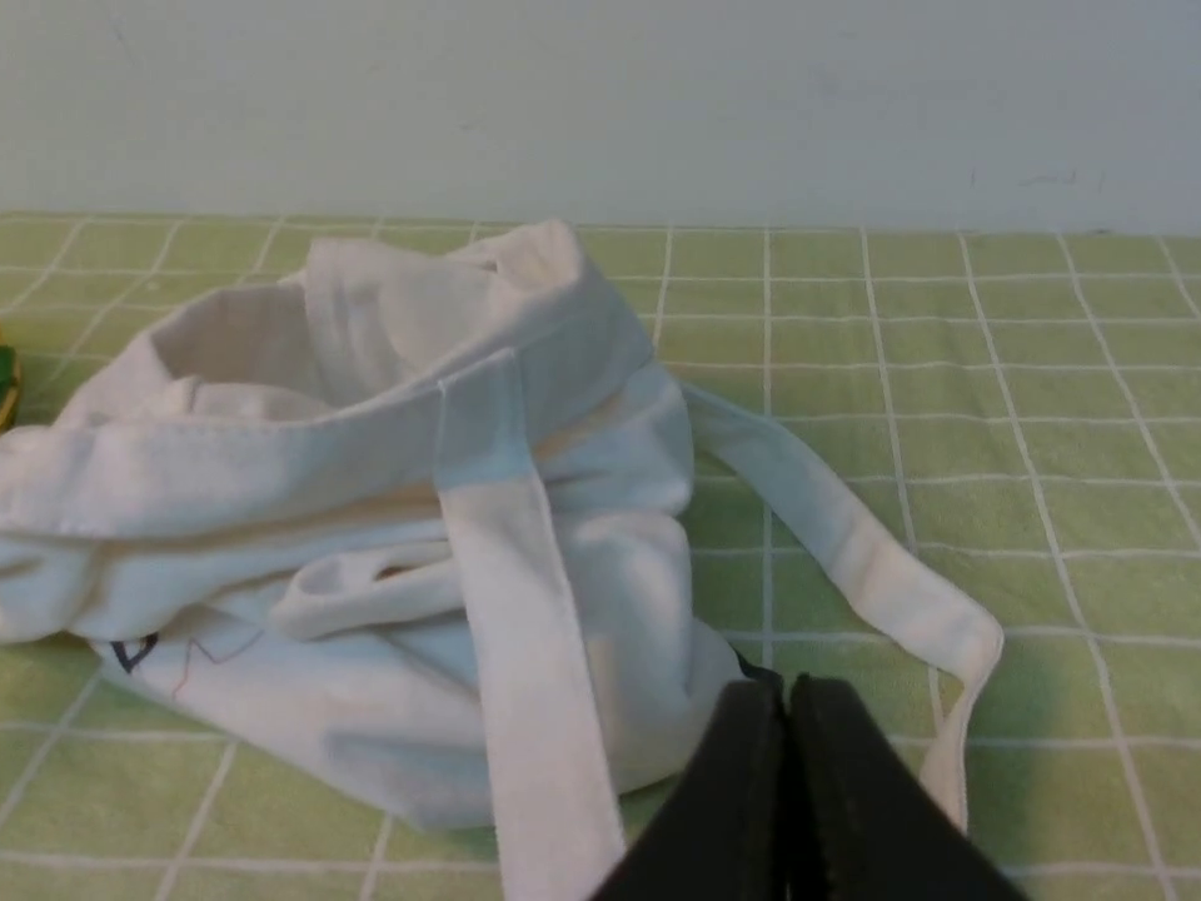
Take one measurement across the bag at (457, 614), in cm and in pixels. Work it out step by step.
Real size ≈ 15.1 cm
Edges: (366, 801), (615, 292)
Size in pixels = √((615 − 366)² + (801 − 292)²) = 567 px
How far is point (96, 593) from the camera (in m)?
0.27
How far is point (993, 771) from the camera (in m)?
0.31
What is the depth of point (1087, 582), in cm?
37.1
